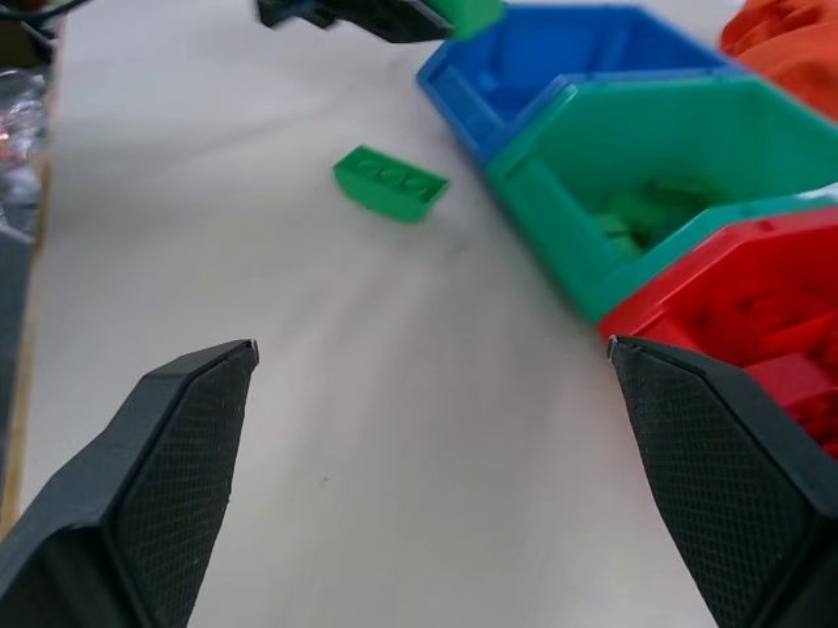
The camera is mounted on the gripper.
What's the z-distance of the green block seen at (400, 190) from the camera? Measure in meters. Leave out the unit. 0.291
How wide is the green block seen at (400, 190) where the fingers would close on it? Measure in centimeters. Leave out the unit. 3.1
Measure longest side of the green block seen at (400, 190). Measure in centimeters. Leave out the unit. 5.8
